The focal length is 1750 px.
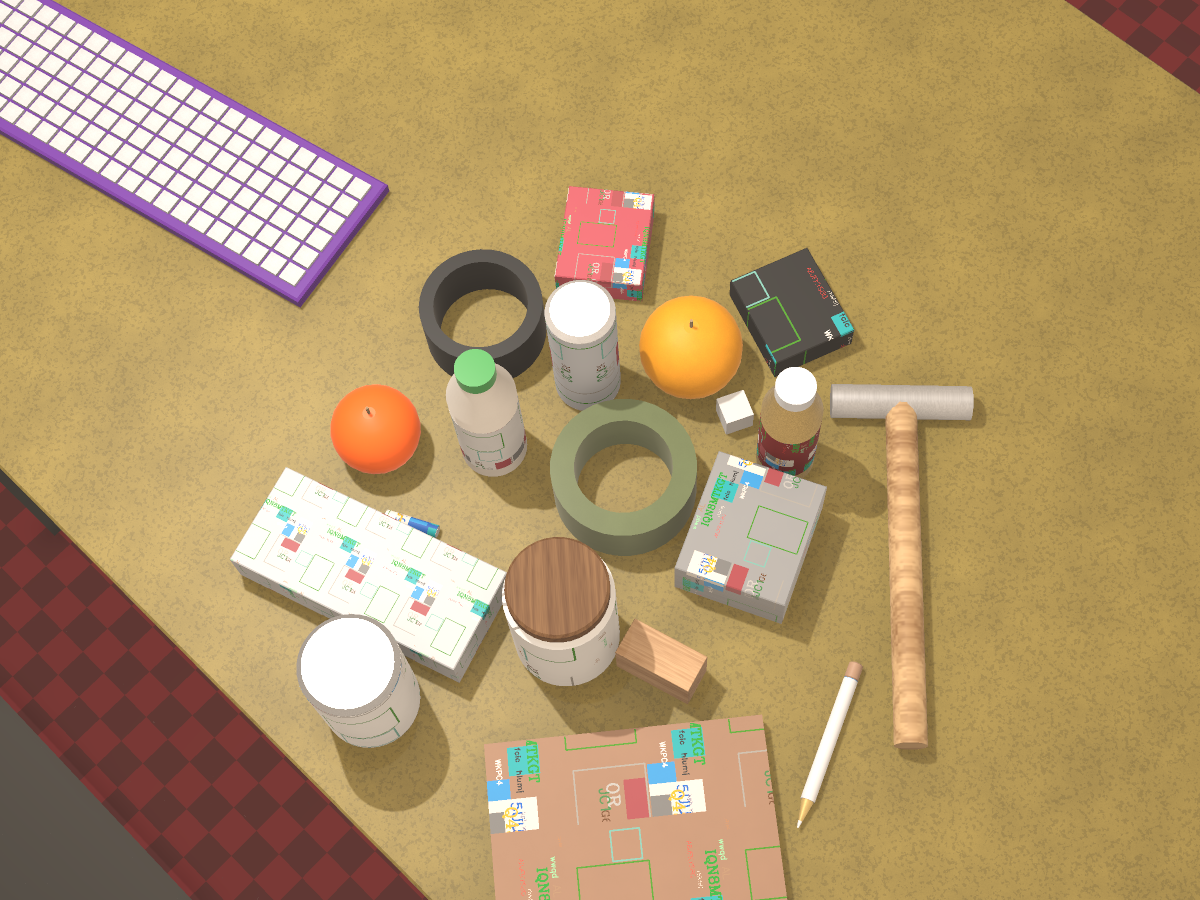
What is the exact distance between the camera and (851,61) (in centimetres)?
152.7

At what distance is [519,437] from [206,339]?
291mm

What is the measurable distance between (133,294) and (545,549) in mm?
469

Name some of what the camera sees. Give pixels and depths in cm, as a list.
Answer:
- box (606,240): 143.6 cm
- block (734,412): 138.3 cm

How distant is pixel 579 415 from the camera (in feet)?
4.462

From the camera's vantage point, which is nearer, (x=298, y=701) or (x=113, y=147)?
(x=298, y=701)

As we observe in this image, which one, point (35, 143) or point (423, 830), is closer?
point (423, 830)

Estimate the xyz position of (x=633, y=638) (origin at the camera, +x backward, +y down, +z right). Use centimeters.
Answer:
(-129.9, 14.0, 2.5)

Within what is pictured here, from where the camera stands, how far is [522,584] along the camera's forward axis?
4.022ft

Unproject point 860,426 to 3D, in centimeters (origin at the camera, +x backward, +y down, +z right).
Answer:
(-139.9, -1.9, 20.8)

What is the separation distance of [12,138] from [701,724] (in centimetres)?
78.6

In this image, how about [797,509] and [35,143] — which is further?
[35,143]

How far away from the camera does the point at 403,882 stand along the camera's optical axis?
2212 millimetres

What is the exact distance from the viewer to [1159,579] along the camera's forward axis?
1.342 m

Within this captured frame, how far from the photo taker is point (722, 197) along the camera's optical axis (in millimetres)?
1482

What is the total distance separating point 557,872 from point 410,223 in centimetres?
56.0

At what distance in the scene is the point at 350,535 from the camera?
1.340 m

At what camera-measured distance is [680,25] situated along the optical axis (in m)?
1.548
